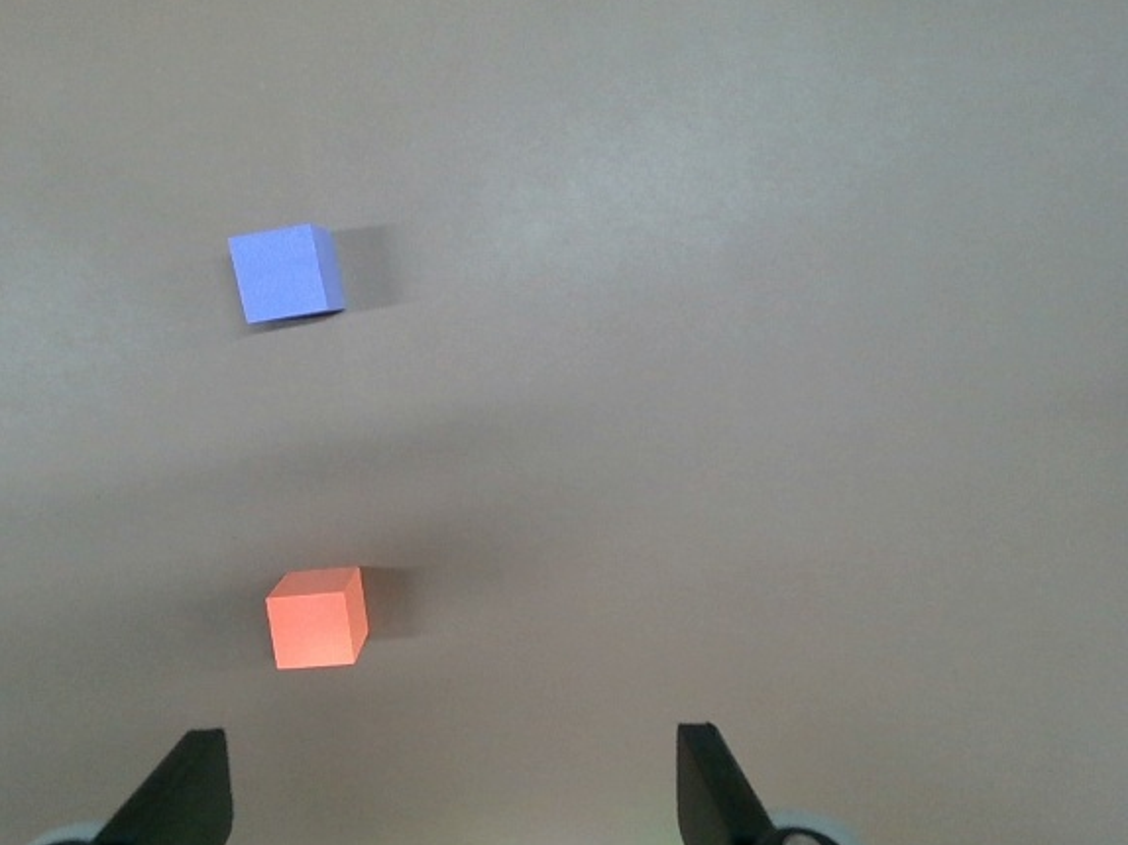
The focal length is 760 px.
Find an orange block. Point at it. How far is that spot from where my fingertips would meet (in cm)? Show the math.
Where the fingertips would meet: at (453, 737), depth: about 16.4 cm
Orange block: at (317, 616), depth: about 58.5 cm
Ahead = object depth - fingertip depth = 58.5 - 16.4 = 42.1 cm
Right of the fingertips: about -13.3 cm
Down from the fingertips: about 6.0 cm
Distance = sqrt(ahead^2 + right^2 + down^2) = sqrt(42.1^2 + (-13.3)^2 + 6.0^2) = 44.6 cm
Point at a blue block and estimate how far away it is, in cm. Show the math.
Location: (287, 266)
Opposite edges: (279, 228), (294, 317)
Span in pixels = sqrt((294 - 279)^2 + (317 - 228)^2) = 90 px
Actual span: about 6.1 cm
Depth = focal length * actual span / span in pixels = 760 * 6.1 / 90 = 51.5 cm
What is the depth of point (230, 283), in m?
0.591
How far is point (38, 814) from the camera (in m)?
0.695
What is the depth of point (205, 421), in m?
0.615
